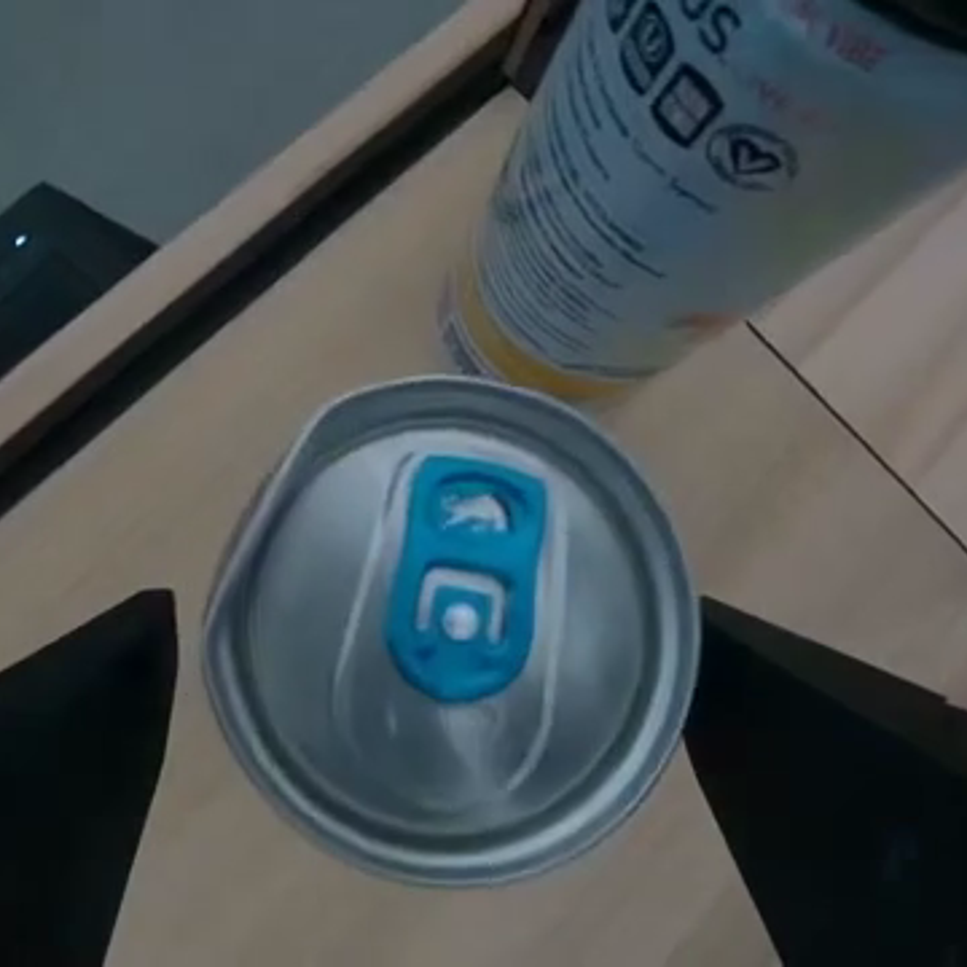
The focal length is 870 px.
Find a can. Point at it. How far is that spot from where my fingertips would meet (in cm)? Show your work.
Where the fingertips would meet: pixel (446, 643), depth ≈ 11.0 cm
Can: pixel (452, 619), depth ≈ 8.5 cm
Ahead = object depth - fingertip depth = 8.5 - 11.0 = -2.5 cm
Right of the fingertips ≈ -0.2 cm
Down from the fingertips ≈ -0.7 cm
Total distance = √(ahead² + right² + down²) = √((-2.5)² + (-0.2)² + (-0.7)²) = 2.6 cm
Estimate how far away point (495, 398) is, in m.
0.090
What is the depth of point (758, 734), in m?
0.089
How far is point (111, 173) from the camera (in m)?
1.133
